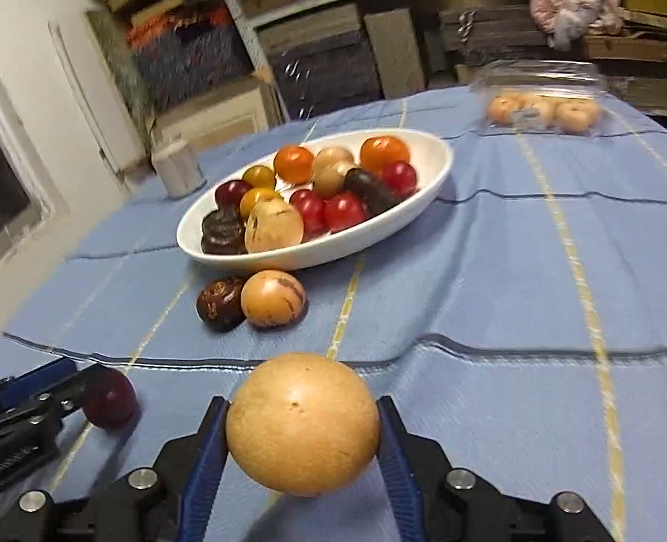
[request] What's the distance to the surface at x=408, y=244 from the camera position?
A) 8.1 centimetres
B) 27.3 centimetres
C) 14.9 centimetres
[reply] B)
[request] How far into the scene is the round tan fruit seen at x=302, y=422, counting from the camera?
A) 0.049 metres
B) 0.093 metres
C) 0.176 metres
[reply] B)
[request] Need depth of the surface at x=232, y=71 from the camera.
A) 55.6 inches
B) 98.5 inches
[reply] A)
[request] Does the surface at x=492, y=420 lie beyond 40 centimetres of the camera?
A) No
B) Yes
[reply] A)
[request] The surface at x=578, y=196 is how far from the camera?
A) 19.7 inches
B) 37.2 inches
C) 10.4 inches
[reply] C)
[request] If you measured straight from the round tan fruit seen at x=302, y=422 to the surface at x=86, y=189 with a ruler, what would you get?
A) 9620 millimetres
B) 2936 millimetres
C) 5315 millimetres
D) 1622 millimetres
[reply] D)
